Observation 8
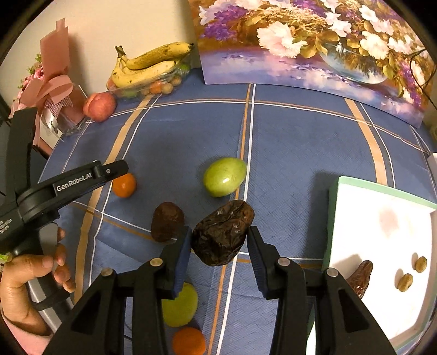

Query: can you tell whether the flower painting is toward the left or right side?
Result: Right.
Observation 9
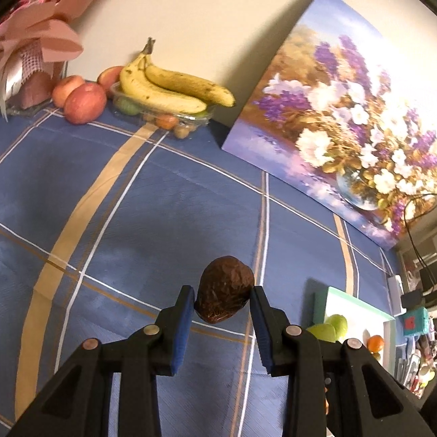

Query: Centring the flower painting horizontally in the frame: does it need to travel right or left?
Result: Left.
